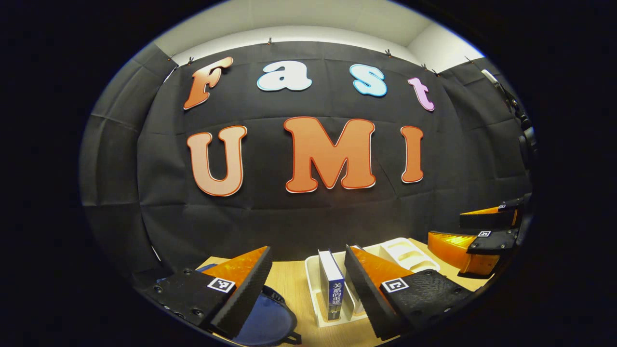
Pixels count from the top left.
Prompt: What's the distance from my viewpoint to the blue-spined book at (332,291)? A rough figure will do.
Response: 24 centimeters

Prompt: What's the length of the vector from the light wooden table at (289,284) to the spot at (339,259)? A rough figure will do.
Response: 26 centimeters

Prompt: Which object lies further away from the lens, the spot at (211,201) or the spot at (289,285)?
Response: The spot at (211,201)

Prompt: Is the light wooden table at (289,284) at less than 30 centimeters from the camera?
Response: No

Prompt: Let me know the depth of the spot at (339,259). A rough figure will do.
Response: 42 centimeters

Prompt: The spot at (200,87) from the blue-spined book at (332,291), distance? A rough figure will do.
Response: 100 centimeters

